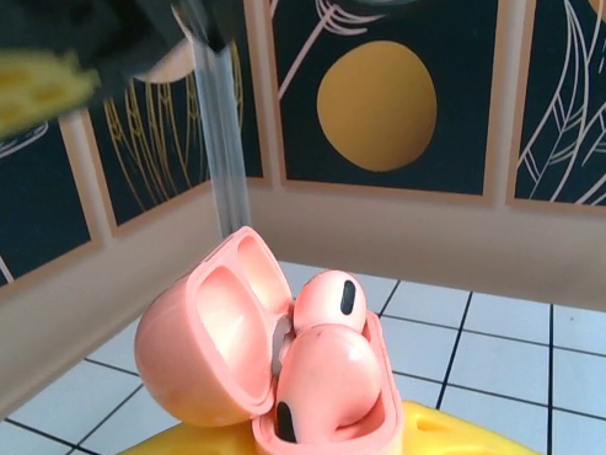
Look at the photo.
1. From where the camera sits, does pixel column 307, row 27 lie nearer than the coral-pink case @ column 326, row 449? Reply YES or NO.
NO
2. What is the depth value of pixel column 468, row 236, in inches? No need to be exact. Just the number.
27
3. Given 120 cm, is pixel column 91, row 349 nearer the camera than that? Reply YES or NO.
YES
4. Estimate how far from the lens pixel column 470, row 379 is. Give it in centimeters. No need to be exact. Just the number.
49
